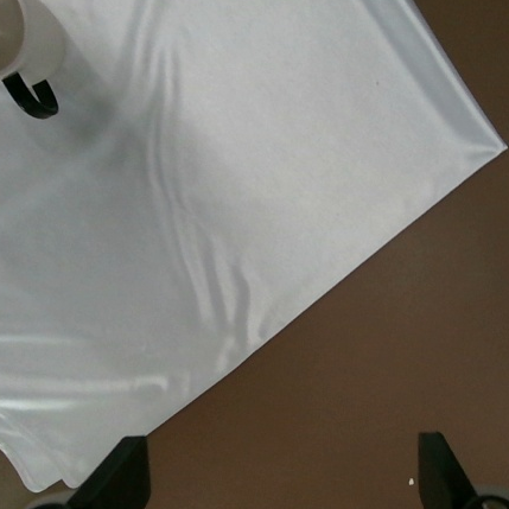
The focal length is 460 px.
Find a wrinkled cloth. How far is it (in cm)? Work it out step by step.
Pixel: (245, 138)
Edges: (64, 61), (281, 328)
Apparent size = √((281 - 64)² + (328 - 61)²) = 344 px
Actual size ≈ 36.7 cm
Distance from the camera = focal length · actual size / apparent size = 460 · 36.7 / 344 = 49.1 cm
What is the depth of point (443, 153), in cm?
52.8
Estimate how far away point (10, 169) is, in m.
0.481
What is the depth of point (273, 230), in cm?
53.0
